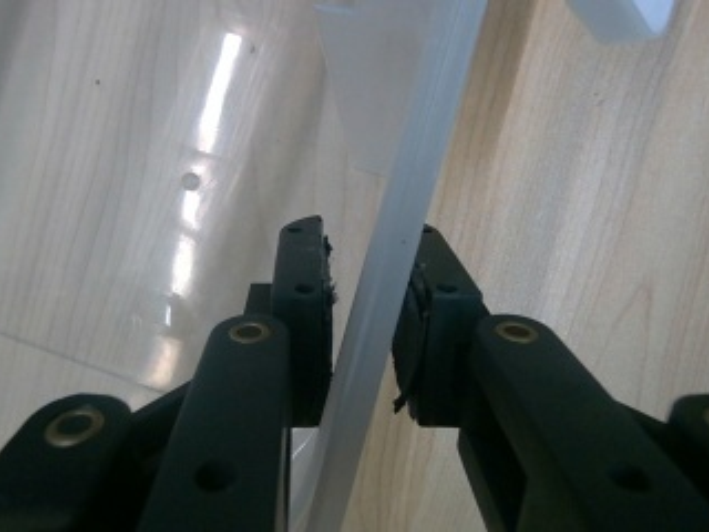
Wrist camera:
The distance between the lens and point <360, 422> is 0.085m.
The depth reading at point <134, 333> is 0.162m.
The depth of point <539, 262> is 0.158m.
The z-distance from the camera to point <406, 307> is 0.090m.
